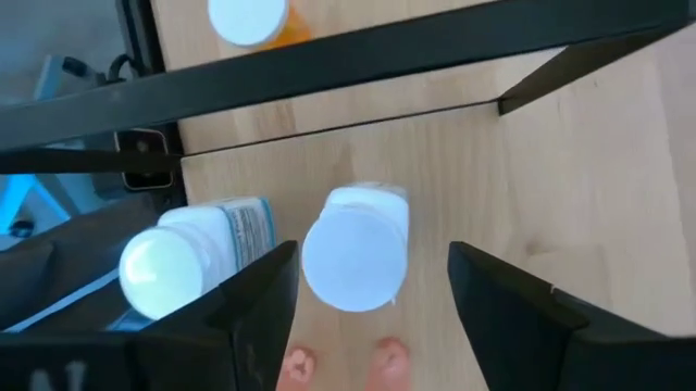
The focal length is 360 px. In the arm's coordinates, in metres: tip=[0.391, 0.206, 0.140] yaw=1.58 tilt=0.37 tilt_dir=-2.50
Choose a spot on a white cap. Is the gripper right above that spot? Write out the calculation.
White cap: at (247, 21)
Going straight down, the gripper lands at: (389, 243)
Error right in the image ≈ -0.085 m
Error up in the image ≈ 0.108 m
Image right, in the arm's axes = (cos(yaw), sin(yaw)) = (cos(1.58), sin(1.58)) = (-0.009, 1.000)
Image up, in the arm's axes = (-sin(yaw), cos(yaw)) = (-1.000, -0.009)
Move = error right · image right + error up · image up = -0.085 · (-0.009, 1.000) + 0.108 · (-1.000, -0.009) = (-0.107, -0.086) m
Target = tip + move = (0.391, 0.206) + (-0.107, -0.086) = (0.284, 0.120) m
Distance to move = √((-0.107)² + (-0.086)²) = 0.137 m
Lined up (within 0.02 m)? 0.137 ≥ 0.02, so no
